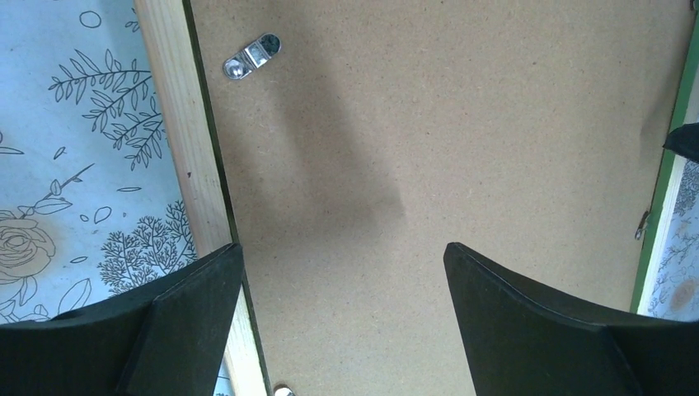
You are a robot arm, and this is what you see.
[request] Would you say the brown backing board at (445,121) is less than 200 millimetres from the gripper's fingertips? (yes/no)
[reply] Yes.
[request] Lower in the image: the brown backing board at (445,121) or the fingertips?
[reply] The fingertips.
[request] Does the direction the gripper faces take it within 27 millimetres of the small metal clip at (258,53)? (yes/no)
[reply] No.
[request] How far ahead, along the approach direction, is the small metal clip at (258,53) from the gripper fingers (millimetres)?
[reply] 53 millimetres.
